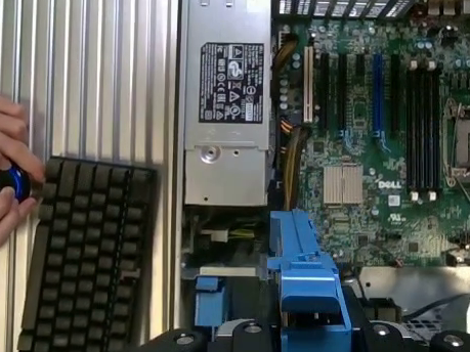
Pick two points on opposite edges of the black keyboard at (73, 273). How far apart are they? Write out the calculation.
Physical size ≈ 12.1 cm
Edges: (30, 267), (138, 283)
Size in the image = √((138 - 30)² + (283 - 267)²) = 109 px
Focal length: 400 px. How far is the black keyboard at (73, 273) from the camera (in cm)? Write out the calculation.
Depth = focal length · physical size / size in the image = 400 · 12.1 / 109 = 44.4 cm
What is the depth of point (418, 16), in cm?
46.7
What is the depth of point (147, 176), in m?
0.456
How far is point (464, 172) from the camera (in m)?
0.465
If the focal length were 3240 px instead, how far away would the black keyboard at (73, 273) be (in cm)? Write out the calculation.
Depth = focal length · physical size / size in the image = 3240 · 12.1 / 109 = 359.7 cm
